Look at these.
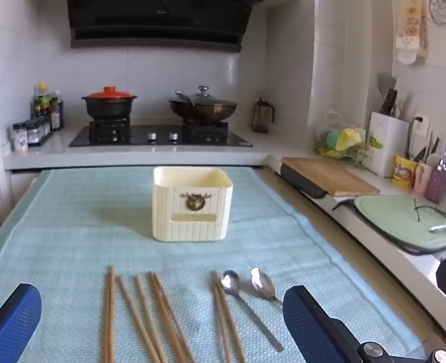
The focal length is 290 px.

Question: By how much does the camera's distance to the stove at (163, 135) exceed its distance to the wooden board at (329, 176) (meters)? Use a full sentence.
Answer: Along the optical axis, the stove at (163, 135) is offset behind the wooden board at (329, 176) by 0.34 m.

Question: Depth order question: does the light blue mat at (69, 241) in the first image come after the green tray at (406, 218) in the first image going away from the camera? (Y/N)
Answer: N.

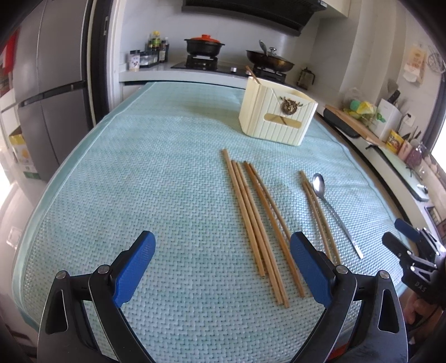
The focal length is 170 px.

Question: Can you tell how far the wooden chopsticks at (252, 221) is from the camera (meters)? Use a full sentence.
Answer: From the lens, the wooden chopsticks at (252, 221) are about 0.21 m away.

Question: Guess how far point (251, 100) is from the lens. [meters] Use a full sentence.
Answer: From where the picture was taken, point (251, 100) is about 0.35 m away.

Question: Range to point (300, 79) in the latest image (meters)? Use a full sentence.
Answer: The camera's distance to point (300, 79) in the latest image comes out to 1.08 m.

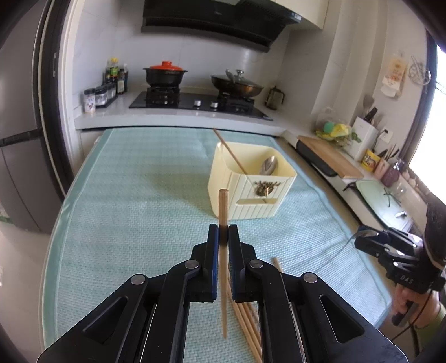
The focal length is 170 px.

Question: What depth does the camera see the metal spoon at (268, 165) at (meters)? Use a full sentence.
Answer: The scene depth at the metal spoon at (268, 165) is 0.42 m.

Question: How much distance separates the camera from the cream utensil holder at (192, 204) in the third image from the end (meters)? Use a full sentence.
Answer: The distance from the camera to the cream utensil holder at (192, 204) in the third image from the end is 0.56 m.

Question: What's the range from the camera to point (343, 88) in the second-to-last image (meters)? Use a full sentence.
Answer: The depth of point (343, 88) in the second-to-last image is 0.75 m.

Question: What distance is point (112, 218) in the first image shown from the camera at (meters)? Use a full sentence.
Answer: In camera coordinates, point (112, 218) in the first image shown has a depth of 0.64 m.

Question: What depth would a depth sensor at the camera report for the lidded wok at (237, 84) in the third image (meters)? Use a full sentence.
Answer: The lidded wok at (237, 84) in the third image appears at a camera distance of 0.80 m.

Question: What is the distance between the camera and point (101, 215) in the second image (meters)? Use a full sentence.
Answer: Along the camera's viewing axis, point (101, 215) in the second image is 0.17 m out.

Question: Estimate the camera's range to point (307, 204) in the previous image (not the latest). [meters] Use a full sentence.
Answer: The distance between the lens and point (307, 204) in the previous image (not the latest) is 0.26 m.

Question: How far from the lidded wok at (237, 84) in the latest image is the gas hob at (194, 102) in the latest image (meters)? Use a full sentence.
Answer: Measured in 3D, the distance from the gas hob at (194, 102) in the latest image to the lidded wok at (237, 84) in the latest image is 0.24 m.

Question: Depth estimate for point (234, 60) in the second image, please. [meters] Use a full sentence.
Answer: The scene depth at point (234, 60) in the second image is 1.06 m.

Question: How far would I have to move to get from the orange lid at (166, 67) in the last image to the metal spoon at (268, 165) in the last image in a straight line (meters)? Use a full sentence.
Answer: The estimated distance from the metal spoon at (268, 165) in the last image to the orange lid at (166, 67) in the last image is 0.74 m.

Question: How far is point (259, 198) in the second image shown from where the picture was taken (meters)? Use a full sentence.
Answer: Measured from the camera, point (259, 198) in the second image shown is 0.25 m away.

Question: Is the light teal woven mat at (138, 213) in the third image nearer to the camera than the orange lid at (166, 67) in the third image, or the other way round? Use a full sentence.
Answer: Looking at the orange lid at (166, 67) in the third image and the light teal woven mat at (138, 213) in the third image, the camera sits closer to the light teal woven mat.

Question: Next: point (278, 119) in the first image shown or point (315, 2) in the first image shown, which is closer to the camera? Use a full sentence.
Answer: Comparing how far point (278, 119) in the first image shown and point (315, 2) in the first image shown are from the camera, the nearer is point (315, 2) in the first image shown.

